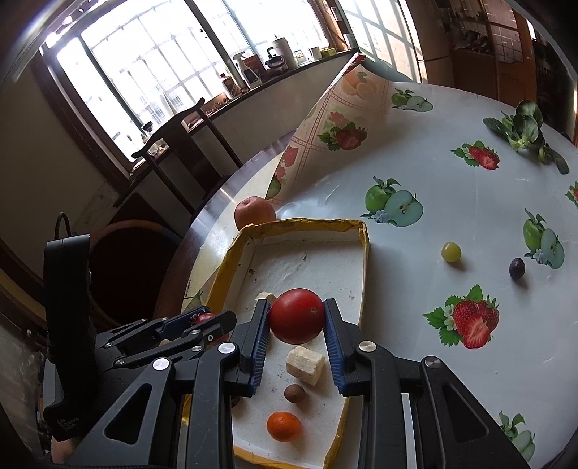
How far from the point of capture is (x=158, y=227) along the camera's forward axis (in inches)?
42.34

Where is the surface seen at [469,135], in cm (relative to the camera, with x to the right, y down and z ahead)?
(31.1, -20.3, 26.7)

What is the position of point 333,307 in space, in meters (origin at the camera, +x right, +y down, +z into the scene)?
(0.019, 0.030, 0.109)

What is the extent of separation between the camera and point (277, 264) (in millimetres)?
324

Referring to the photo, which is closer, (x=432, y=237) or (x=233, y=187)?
(x=432, y=237)

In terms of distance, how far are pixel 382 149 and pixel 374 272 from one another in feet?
0.735

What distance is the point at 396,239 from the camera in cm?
27.3

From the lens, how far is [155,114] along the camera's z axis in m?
0.896

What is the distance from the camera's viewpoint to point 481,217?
0.728ft

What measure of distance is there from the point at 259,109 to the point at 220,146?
32.5cm

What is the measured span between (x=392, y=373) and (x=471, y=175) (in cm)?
33.6

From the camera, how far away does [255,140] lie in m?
1.207

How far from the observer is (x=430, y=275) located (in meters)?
0.228

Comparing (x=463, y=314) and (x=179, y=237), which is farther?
(x=179, y=237)

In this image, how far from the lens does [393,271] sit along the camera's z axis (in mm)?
252

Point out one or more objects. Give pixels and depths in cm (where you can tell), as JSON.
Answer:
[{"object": "brown nut", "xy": [294, 393], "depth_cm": 18.8}, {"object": "green grape", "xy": [451, 251], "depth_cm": 21.5}, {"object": "dark grape", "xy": [517, 268]}]

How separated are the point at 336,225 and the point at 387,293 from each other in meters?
0.108
